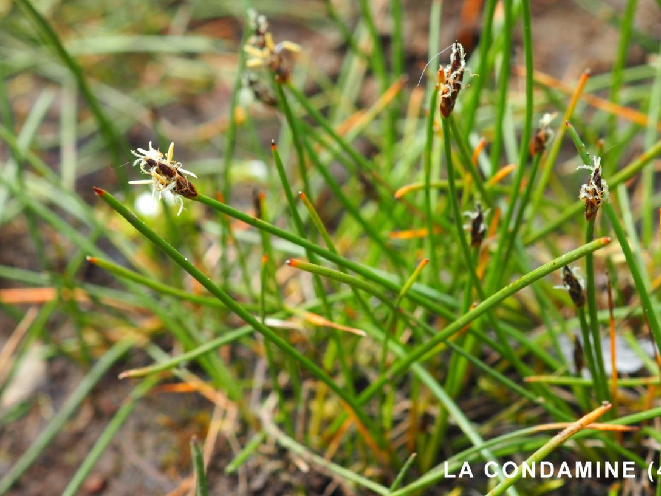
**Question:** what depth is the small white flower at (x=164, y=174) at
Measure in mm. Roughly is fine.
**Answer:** 88

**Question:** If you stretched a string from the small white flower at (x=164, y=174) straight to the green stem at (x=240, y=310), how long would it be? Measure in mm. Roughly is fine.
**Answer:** 15

